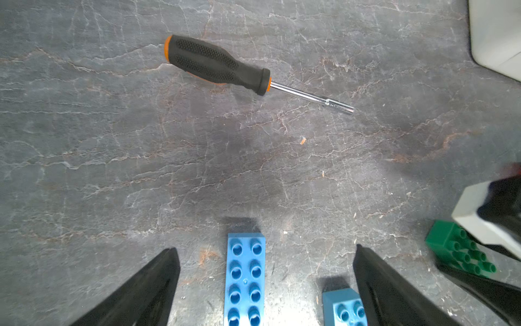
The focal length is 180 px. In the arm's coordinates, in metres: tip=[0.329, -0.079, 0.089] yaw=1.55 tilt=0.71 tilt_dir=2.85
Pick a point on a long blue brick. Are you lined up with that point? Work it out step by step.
Long blue brick: at (245, 279)
Going straight down, the gripper lands at: (248, 239)
Offset right in the image: about -0.002 m
Offset up in the image: about -0.028 m
Image right, in the arm's axes = (cos(yaw), sin(yaw)) = (cos(1.55), sin(1.55)) = (0.021, 1.000)
Image up, in the arm's axes = (-sin(yaw), cos(yaw)) = (-1.000, 0.021)
Move = offset right * image right + offset up * image up = -0.002 * (0.021, 1.000) + (-0.028) * (-1.000, 0.021) = (0.028, -0.003) m
New position = tip + move = (0.329, -0.079) + (0.028, -0.003) = (0.357, -0.082) m
Length of the move = sqrt(0.028^2 + (-0.003)^2) = 0.028 m
Lined up (within 0.02 m)? 0.028 >= 0.02, so no
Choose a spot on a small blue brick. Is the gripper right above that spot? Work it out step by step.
Small blue brick: at (342, 309)
Going straight down, the gripper lands at: (248, 239)
Offset right in the image: about 0.081 m
Offset up in the image: about -0.056 m
Image right, in the arm's axes = (cos(yaw), sin(yaw)) = (cos(1.55), sin(1.55)) = (0.021, 1.000)
Image up, in the arm's axes = (-sin(yaw), cos(yaw)) = (-1.000, 0.021)
Move = offset right * image right + offset up * image up = 0.081 * (0.021, 1.000) + (-0.056) * (-1.000, 0.021) = (0.058, 0.080) m
New position = tip + move = (0.329, -0.079) + (0.058, 0.080) = (0.387, 0.001) m
Length of the move = sqrt(0.058^2 + 0.080^2) = 0.099 m
Lined up (within 0.02 m)? 0.099 >= 0.02, so no
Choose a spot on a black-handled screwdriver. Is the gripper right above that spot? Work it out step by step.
Black-handled screwdriver: at (217, 63)
Going straight down, the gripper lands at: (248, 239)
Offset right in the image: about -0.031 m
Offset up in the image: about 0.138 m
Image right, in the arm's axes = (cos(yaw), sin(yaw)) = (cos(1.55), sin(1.55)) = (0.021, 1.000)
Image up, in the arm's axes = (-sin(yaw), cos(yaw)) = (-1.000, 0.021)
Move = offset right * image right + offset up * image up = -0.031 * (0.021, 1.000) + 0.138 * (-1.000, 0.021) = (-0.139, -0.028) m
New position = tip + move = (0.329, -0.079) + (-0.139, -0.028) = (0.190, -0.107) m
Length of the move = sqrt((-0.139)^2 + (-0.028)^2) = 0.142 m
Lined up (within 0.02 m)? 0.142 >= 0.02, so no
